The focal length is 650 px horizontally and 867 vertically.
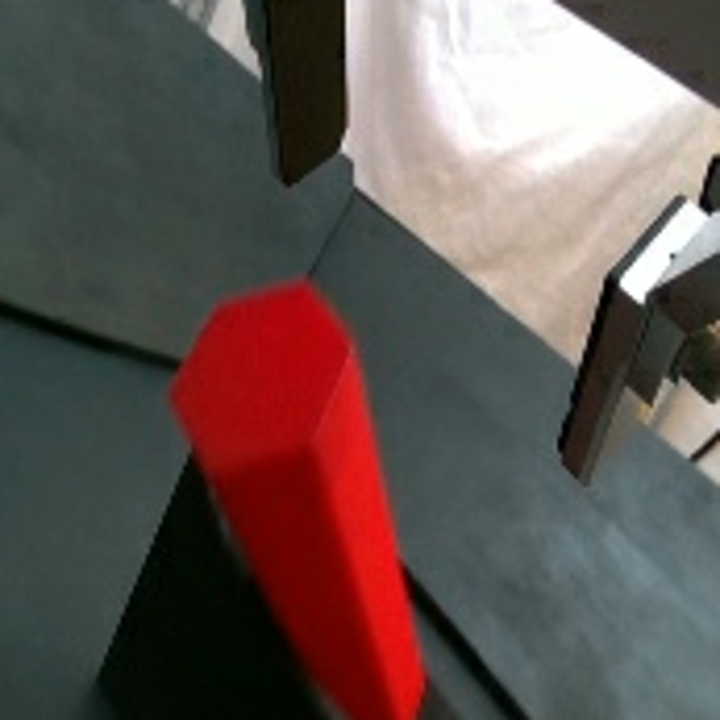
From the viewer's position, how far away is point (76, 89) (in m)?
0.416

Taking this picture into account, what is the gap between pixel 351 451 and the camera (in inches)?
5.76

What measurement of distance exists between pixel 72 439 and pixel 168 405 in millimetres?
96

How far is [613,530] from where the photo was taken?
16.28 inches

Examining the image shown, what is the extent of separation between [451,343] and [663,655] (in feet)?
0.770

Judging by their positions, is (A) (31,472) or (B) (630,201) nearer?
(A) (31,472)

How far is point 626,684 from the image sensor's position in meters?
0.355

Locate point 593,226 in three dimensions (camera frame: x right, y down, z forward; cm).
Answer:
(21.6, -9.2, 59.8)

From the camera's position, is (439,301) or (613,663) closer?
(613,663)

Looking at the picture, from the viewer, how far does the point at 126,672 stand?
0.671ft

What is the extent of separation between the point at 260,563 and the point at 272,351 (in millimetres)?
39

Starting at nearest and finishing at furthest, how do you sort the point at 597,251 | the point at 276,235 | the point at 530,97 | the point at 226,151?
the point at 226,151
the point at 276,235
the point at 597,251
the point at 530,97

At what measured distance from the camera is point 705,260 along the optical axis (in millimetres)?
99

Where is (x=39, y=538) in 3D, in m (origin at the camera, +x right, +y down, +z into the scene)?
(-0.120, 0.051, 0.246)

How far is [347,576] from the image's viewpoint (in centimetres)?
15.7

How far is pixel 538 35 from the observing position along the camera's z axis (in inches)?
26.18

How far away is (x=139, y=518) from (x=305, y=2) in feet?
0.704

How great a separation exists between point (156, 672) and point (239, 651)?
36mm

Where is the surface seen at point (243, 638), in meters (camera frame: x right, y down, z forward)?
(-0.032, 0.058, 0.179)

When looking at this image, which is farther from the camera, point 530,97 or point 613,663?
point 530,97

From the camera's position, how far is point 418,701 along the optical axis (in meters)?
0.243

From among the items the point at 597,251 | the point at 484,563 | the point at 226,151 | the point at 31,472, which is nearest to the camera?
the point at 31,472
